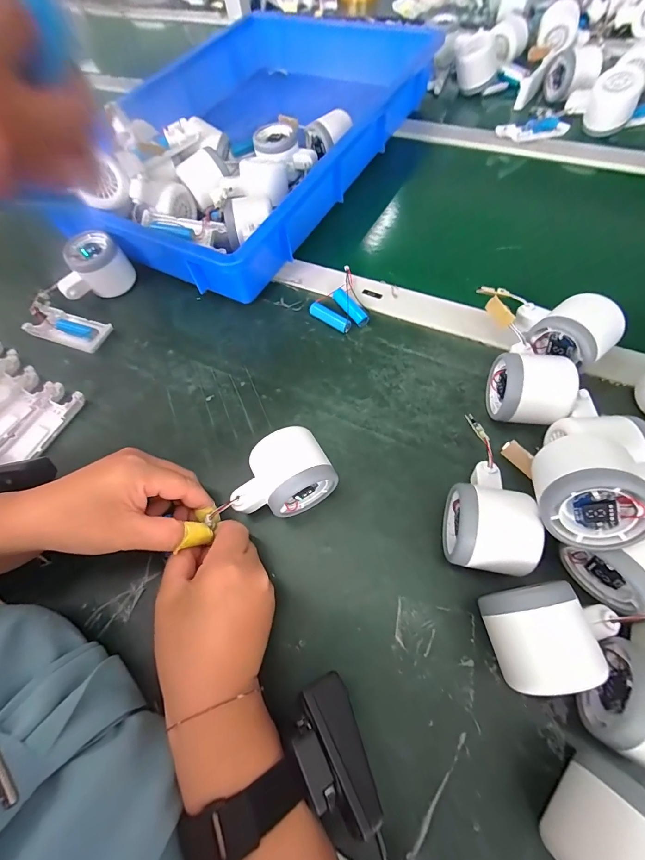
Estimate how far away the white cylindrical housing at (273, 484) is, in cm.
28.6
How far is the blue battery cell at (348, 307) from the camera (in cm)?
39.3
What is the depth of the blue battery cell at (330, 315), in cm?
39.7
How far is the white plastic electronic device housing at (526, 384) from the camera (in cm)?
31.0
